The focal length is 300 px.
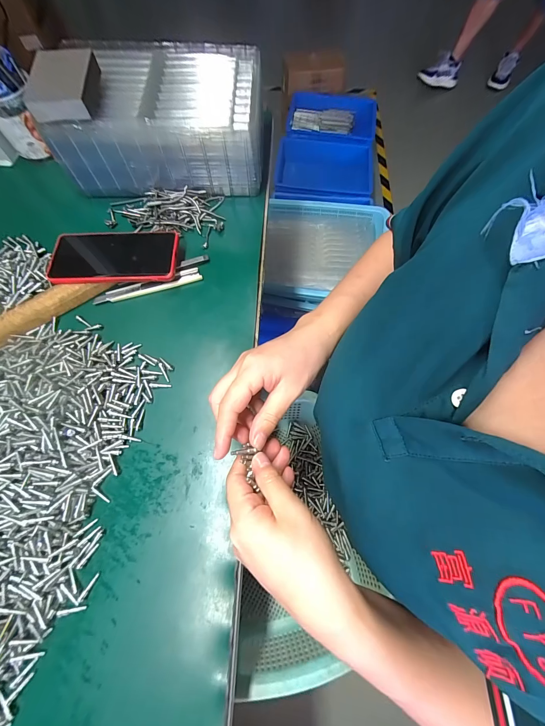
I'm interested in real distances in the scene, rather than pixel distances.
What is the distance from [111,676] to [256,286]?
41.3cm

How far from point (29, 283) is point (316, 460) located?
45.0 cm

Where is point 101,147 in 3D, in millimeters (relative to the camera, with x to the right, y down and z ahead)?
(-217, -274, 383)

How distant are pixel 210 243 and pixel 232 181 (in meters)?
0.10

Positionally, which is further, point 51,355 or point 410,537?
point 51,355

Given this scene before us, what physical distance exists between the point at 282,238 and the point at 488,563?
753mm

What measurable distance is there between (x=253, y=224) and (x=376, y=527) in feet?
1.42

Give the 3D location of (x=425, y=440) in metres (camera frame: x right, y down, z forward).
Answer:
(0.090, 0.046, 0.177)

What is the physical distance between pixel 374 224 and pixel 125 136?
61.2cm

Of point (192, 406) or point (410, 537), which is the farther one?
point (192, 406)

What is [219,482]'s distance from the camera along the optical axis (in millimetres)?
316

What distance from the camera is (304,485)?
0.42 meters

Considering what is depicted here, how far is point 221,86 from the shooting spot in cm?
44.0

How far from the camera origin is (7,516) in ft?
0.93

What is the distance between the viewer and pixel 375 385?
0.20 metres

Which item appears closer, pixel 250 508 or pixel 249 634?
pixel 250 508

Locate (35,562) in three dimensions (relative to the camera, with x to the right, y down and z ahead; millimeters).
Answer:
(-217, 183, 276)

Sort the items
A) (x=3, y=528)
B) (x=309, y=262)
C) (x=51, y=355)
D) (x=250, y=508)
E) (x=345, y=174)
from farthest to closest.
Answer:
(x=345, y=174) > (x=309, y=262) > (x=51, y=355) > (x=3, y=528) > (x=250, y=508)

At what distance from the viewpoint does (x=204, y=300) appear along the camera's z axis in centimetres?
39.8

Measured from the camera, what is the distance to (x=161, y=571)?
286 millimetres

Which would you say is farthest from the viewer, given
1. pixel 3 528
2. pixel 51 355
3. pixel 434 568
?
pixel 51 355

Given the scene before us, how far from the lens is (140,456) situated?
326 millimetres

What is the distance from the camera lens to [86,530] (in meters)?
0.30
